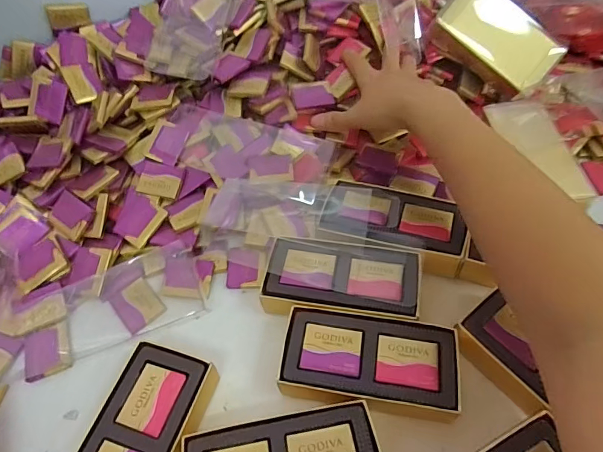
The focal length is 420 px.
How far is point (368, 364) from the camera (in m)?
0.271
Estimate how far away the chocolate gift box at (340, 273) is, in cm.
32.3
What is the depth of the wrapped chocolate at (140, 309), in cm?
34.1
